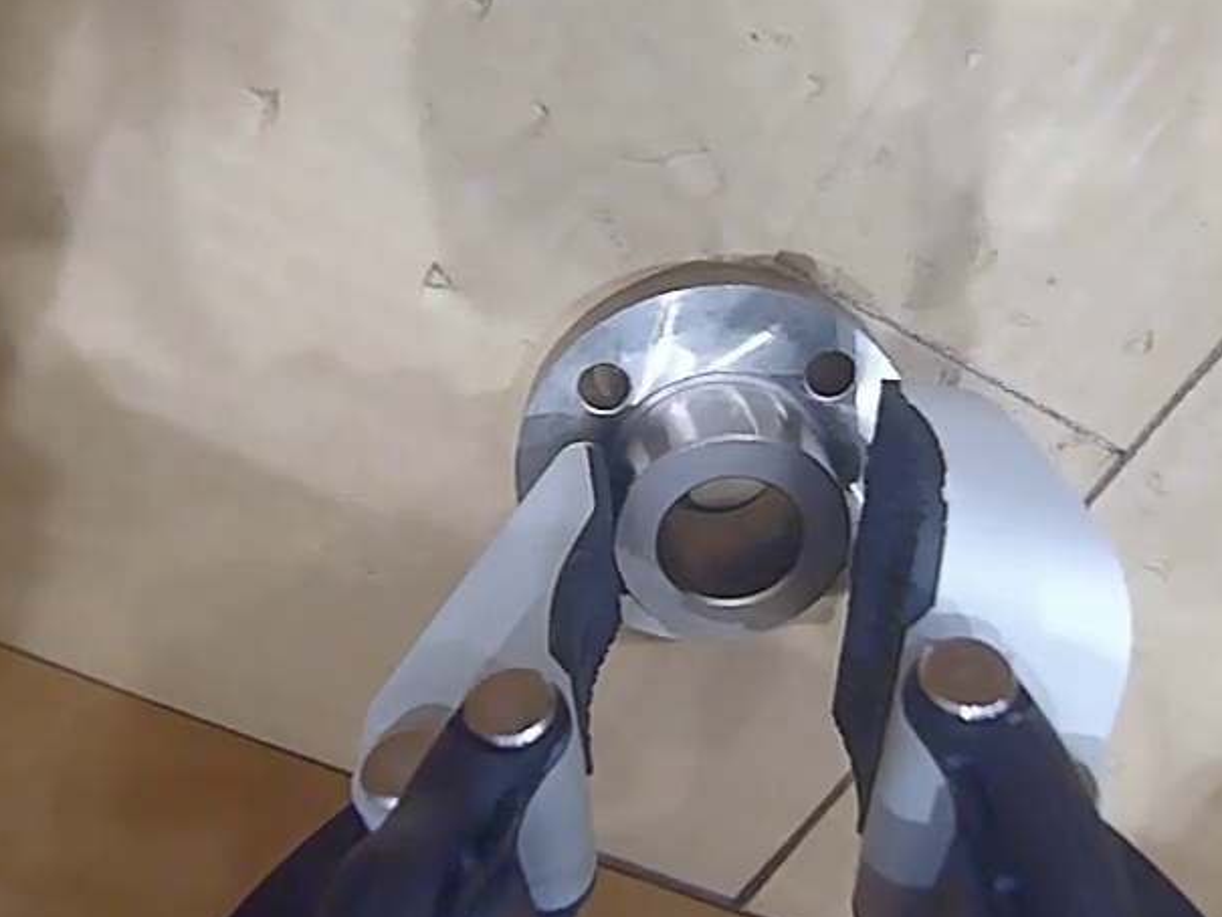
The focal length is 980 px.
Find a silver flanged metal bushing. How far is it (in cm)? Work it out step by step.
Location: (730, 392)
Edge pixels: (649, 630), (740, 266)
Apparent span = √((740 - 649)² + (630 - 266)²) = 375 px
Real span ≈ 4.8 cm
Distance = focal length · real span / apparent span = 980 · 4.8 / 375 = 12.5 cm
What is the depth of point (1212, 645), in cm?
15.9
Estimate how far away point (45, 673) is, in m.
0.15
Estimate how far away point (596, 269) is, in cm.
12.6
